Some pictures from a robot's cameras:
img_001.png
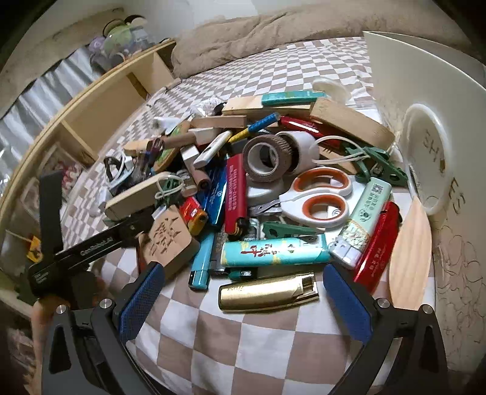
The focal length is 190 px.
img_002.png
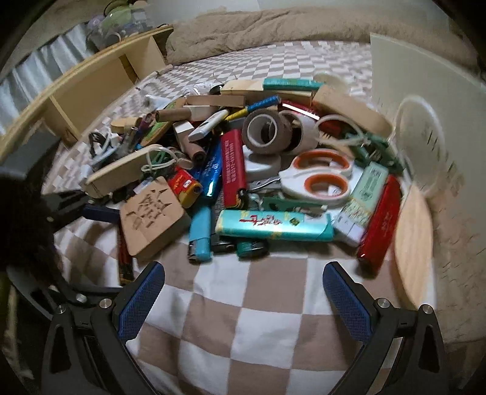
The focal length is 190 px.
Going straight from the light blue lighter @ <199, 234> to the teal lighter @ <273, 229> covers 6.0 centimeters.
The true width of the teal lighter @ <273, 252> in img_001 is 1.9 centimeters.
